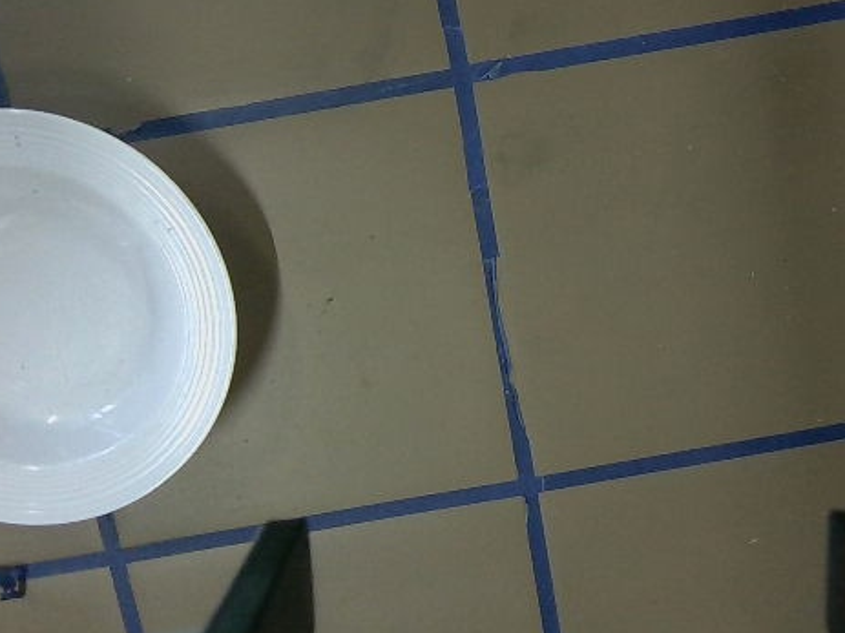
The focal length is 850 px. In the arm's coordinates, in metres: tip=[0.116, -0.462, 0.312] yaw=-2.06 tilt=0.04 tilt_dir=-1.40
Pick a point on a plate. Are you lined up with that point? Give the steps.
Plate: at (77, 320)
Going straight down, the gripper lands at: (506, 279)
Gap right in the picture ≈ -0.240 m
Gap up in the picture ≈ -0.016 m
Picture right, in the arm's axes = (cos(yaw), sin(yaw)) = (cos(-2.06), sin(-2.06)) = (-0.470, -0.883)
Picture up, in the arm's axes = (-sin(yaw), cos(yaw)) = (0.883, -0.470)
Move = gap right × picture right + gap up × picture up = -0.240 × (-0.470, -0.883) + (-0.016) × (0.883, -0.470) = (0.099, 0.219) m
Goal = tip + move = (0.116, -0.462) + (0.099, 0.219) = (0.215, -0.243) m
Distance to move = √(0.099² + 0.219²) = 0.240 m
Lined up (within 0.02 m)? 0.240 ≥ 0.02, so no
